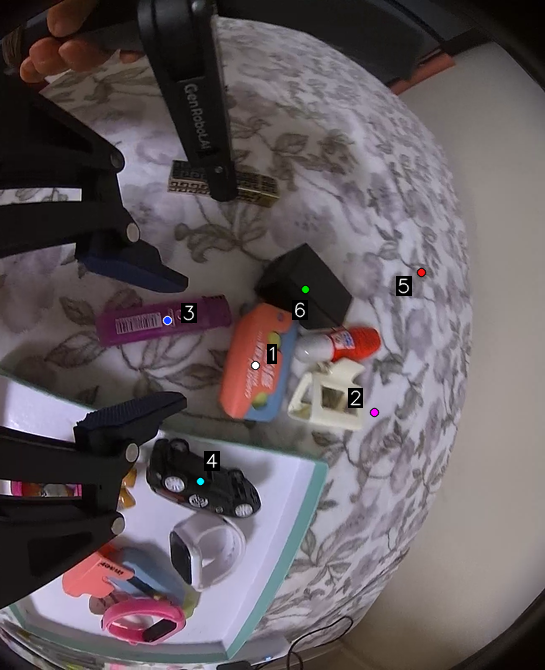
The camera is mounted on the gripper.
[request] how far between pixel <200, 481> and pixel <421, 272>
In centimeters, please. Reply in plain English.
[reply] Approximately 32.1 cm.
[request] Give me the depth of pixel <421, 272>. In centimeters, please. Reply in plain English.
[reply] Around 26.0 cm.
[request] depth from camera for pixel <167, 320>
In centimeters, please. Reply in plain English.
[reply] Roughly 13.9 cm from the viewpoint.
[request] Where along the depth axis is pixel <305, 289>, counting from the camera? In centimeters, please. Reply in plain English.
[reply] Depth: 14.2 cm.
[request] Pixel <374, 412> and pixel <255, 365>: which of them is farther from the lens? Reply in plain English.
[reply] Pixel <374, 412>, it's more distant.
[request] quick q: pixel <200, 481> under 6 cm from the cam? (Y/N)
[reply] N
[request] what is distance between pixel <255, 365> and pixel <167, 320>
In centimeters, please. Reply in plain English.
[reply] About 5.6 cm apart.
